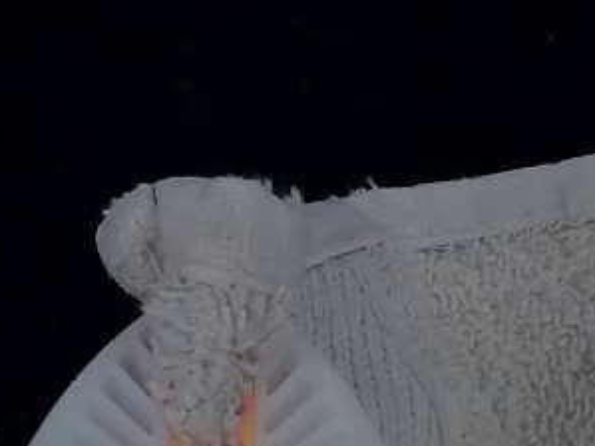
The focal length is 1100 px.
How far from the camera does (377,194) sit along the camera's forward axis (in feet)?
0.516

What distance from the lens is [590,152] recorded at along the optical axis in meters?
0.162

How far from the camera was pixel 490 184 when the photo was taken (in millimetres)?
159

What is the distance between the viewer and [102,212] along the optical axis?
0.158 m

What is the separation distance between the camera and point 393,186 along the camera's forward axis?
0.159m

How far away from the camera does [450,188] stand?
158 millimetres

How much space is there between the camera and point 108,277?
15.4 centimetres

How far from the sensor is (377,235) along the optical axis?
153 mm

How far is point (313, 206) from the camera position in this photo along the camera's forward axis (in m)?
0.154

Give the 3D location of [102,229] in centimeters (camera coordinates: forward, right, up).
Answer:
(15.5, -2.8, -0.1)
